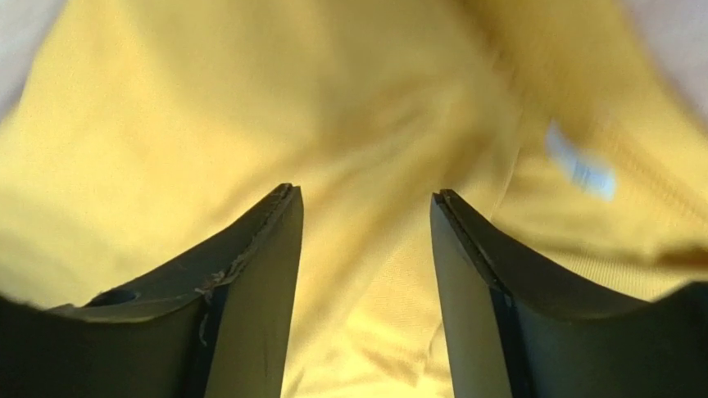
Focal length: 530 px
1. Please estimate how far the cloth @ column 342, row 27 lies ahead of the gripper tips along its pointing axis.
25 mm
2. Tell me which way, left or right, the TCP should go for the small white tag @ column 589, row 173.
right
3. Sideways move to line up with the cloth @ column 342, row 27, please.
6 mm to the left
